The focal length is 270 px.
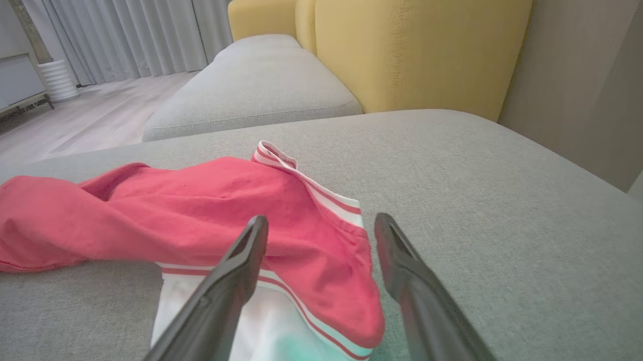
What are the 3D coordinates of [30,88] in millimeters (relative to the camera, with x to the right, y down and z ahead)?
(-2568, -821, 2242)

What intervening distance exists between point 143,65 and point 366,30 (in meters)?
3.790

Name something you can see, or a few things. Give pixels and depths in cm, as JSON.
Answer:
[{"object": "yellow backrest", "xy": [419, 41], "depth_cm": 55.4}, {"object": "garment", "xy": [188, 212], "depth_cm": 18.9}]

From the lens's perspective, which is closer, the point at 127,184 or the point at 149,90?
the point at 127,184

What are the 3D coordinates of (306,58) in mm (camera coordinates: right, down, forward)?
(-63, -507, 1145)

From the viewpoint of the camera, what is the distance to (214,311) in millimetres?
66

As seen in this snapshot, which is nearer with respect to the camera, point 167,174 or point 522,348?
point 522,348

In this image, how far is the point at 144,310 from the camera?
6.54 inches

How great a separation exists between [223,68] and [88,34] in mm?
3439

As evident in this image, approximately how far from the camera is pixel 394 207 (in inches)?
9.37

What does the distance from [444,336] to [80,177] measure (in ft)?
1.377

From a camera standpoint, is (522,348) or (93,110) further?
(93,110)

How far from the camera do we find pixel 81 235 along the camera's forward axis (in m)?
0.176

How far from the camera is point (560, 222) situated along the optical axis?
22.2cm

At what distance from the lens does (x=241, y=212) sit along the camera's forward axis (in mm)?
190

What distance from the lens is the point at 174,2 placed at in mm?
3140

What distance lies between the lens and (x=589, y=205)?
240mm

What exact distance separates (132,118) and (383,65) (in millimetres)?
1986
